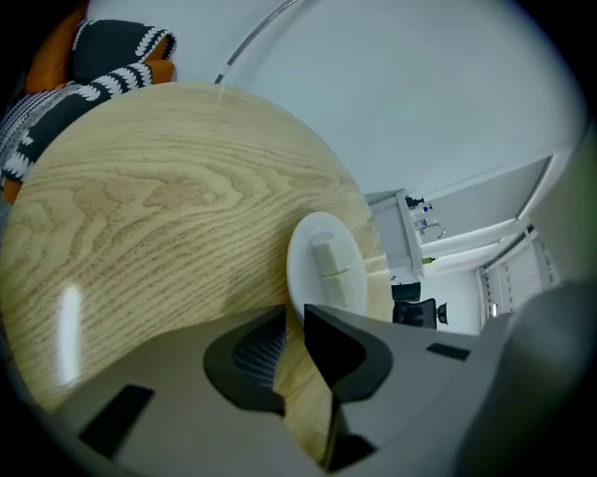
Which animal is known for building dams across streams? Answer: The beaver
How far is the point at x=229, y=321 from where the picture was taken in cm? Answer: About 7.5 cm.
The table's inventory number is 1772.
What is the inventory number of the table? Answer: The table's inventory number is 1772.
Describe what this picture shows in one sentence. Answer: A gripper reaches over a round table holding a white dish with pale block-shaped items on it, with a patterned black-and-white textile and a room in the background.
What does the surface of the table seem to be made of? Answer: Wood or a wood-look laminate
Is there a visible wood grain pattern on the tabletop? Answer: Yes, there is.
